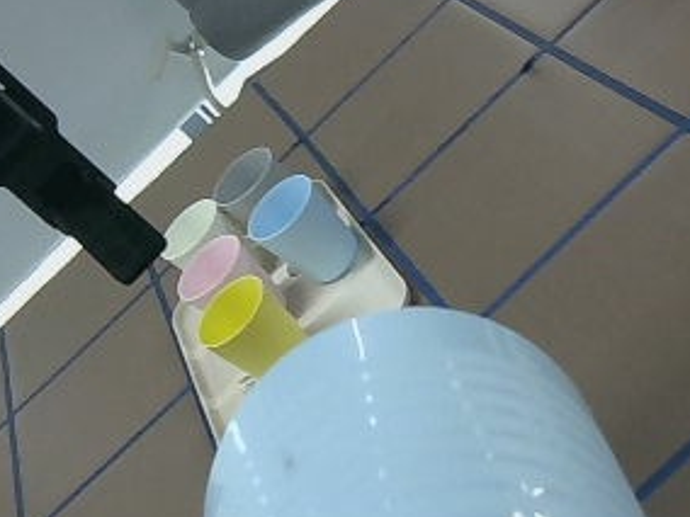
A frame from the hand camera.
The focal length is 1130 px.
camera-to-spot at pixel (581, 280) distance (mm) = 843
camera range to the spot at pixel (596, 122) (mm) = 955
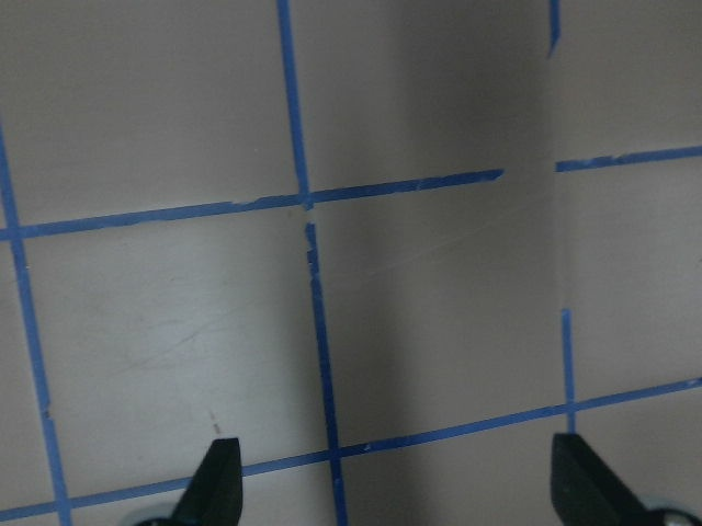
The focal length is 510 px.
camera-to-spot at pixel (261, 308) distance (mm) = 453
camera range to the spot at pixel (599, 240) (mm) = 498
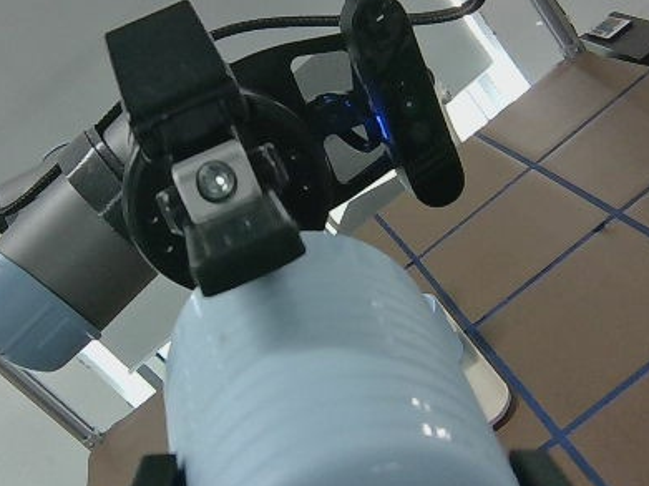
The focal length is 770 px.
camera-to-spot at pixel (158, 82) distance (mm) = 178
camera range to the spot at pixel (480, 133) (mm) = 1431
